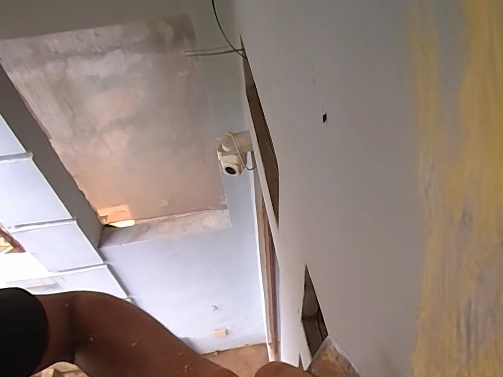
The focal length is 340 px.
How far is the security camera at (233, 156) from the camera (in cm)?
99.4
